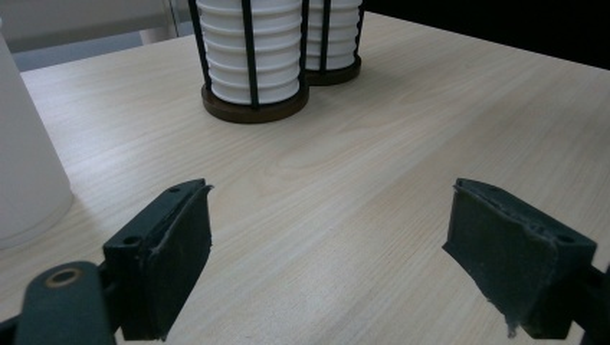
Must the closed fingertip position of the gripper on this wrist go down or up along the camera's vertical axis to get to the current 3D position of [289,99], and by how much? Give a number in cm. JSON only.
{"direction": "up", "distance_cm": 7.5}

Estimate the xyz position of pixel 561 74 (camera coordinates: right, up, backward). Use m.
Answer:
(0.318, 0.123, -0.383)

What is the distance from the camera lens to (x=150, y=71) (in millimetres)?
365

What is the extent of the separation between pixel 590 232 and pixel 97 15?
1.72 meters

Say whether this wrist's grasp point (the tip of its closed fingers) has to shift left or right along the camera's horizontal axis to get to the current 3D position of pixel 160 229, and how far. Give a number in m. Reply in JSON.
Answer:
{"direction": "left", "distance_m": 0.042}

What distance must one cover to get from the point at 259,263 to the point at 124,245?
0.12 m

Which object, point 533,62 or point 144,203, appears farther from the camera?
point 533,62

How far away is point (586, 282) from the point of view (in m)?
0.06

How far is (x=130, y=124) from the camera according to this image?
0.28 meters

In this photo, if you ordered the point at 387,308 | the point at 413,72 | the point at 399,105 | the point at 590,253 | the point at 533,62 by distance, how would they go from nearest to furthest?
the point at 590,253 < the point at 387,308 < the point at 399,105 < the point at 413,72 < the point at 533,62

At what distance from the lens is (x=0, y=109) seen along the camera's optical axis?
144mm

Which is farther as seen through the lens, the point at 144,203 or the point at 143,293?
the point at 144,203

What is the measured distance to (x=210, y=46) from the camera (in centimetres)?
25.7

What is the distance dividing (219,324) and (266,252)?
0.04 metres

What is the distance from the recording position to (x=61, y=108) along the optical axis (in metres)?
0.29

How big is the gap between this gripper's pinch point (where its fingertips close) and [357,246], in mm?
78

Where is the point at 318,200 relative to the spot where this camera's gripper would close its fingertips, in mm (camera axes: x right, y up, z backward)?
(-1, -11, -95)

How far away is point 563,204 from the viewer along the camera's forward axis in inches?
8.22

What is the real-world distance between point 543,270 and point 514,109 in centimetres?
30.4

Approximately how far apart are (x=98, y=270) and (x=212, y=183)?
0.16m

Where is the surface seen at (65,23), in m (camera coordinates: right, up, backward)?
(-0.987, 0.617, -1.276)

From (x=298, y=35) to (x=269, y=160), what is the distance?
0.11 m

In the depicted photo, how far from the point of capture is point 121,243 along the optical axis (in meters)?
0.06

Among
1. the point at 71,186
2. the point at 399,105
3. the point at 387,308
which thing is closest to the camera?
the point at 387,308

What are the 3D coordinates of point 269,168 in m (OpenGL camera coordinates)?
(-0.026, 0.003, -0.232)

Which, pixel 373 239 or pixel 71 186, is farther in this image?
pixel 71 186

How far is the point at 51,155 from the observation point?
18.0 cm
